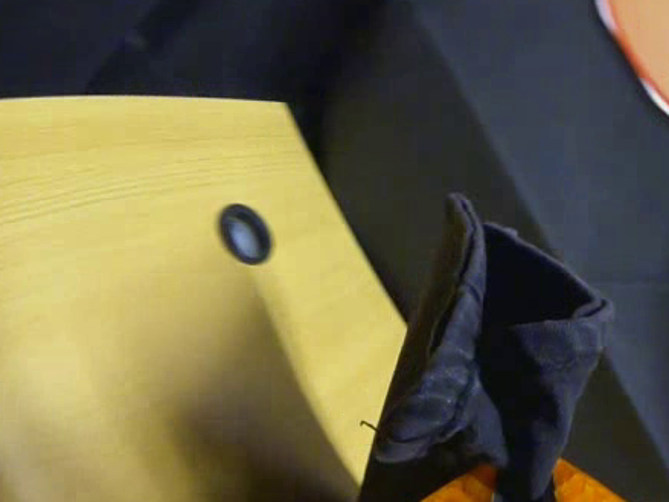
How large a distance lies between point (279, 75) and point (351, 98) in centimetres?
12.5

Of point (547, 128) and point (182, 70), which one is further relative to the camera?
point (182, 70)

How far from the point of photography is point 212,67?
0.60m

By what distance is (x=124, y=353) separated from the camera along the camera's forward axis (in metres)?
0.29

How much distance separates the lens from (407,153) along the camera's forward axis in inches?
18.25

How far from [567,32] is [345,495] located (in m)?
0.48

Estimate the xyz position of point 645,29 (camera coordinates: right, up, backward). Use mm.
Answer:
(254, 237, -332)

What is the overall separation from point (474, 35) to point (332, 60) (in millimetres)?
165

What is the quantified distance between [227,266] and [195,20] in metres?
0.40

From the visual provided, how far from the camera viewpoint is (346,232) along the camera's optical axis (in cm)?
53.4

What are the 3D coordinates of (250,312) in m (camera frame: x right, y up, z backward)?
(-0.069, -0.053, -0.388)

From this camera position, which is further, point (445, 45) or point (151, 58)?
point (151, 58)

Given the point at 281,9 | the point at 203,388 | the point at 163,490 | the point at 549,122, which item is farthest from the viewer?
the point at 281,9

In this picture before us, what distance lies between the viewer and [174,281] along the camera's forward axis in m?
0.35

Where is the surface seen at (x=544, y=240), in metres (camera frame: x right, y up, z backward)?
(0.185, 0.012, -0.402)

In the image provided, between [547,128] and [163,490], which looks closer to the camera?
[163,490]

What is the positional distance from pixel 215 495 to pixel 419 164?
1.189 feet

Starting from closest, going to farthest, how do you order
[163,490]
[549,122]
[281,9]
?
[163,490], [549,122], [281,9]

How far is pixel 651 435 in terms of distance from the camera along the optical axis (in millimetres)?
373

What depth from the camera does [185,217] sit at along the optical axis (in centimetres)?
39.0

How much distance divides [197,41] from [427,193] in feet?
1.32

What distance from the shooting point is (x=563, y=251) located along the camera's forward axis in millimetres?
396

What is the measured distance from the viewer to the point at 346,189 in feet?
1.71
